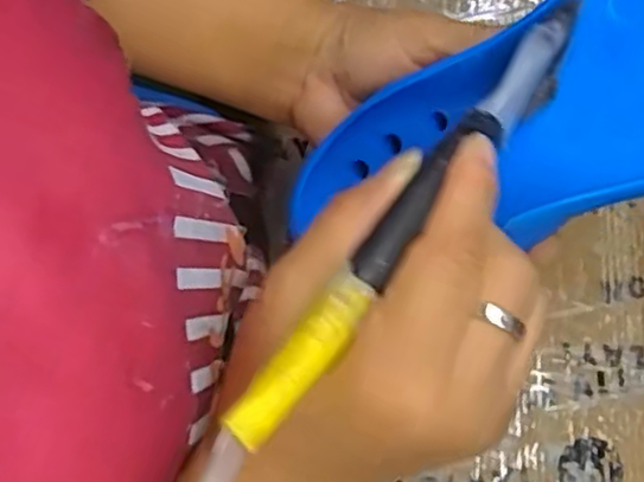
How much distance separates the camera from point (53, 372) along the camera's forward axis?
0.666ft

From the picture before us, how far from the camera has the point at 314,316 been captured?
0.653 feet

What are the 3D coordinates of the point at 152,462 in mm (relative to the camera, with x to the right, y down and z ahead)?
(-47, 62, 230)

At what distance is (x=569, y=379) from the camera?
0.41 meters

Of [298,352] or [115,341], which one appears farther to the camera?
[115,341]

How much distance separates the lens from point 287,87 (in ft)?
1.11

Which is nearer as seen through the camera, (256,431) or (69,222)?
(256,431)

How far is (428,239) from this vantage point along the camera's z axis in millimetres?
206

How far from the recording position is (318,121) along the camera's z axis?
33.6cm

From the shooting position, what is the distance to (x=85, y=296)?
21.2 cm

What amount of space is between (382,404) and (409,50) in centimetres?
15.6

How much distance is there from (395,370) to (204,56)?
0.20 metres

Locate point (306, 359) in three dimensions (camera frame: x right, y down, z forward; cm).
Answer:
(-0.4, 2.9, 19.4)

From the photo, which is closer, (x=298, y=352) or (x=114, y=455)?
(x=298, y=352)

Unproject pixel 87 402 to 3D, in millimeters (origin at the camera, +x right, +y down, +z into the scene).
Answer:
(-59, 41, 210)

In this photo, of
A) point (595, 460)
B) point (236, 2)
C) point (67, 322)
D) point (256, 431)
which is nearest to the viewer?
point (256, 431)

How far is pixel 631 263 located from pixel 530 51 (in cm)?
21.4

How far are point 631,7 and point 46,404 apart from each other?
21.7 centimetres

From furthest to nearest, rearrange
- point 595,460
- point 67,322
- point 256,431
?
point 595,460 > point 67,322 > point 256,431

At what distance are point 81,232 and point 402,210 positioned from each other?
8.5 centimetres

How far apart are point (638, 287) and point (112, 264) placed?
302 mm

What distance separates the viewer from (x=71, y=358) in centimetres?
20.7

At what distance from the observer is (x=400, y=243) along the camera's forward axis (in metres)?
0.21
